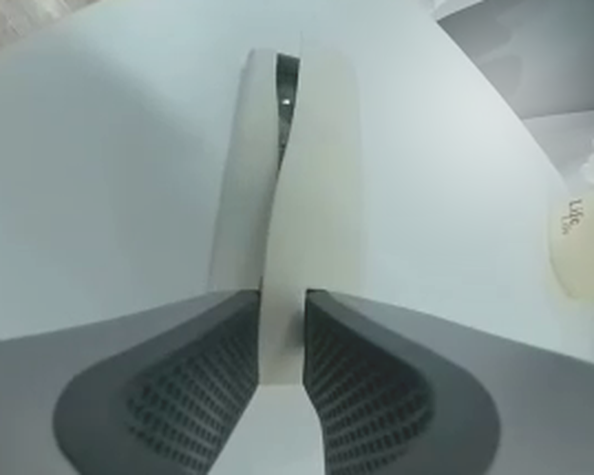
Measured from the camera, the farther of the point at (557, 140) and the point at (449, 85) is the point at (557, 140).
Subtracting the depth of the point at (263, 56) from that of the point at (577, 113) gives 0.362 m.
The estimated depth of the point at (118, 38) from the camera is 0.139 m.
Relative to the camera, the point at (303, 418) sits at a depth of 0.156 m.
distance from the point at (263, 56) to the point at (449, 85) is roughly 0.240 m
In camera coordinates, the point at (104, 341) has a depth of 0.078 m.
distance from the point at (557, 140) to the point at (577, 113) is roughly 0.076 m
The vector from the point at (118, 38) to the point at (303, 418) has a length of 0.209 m.
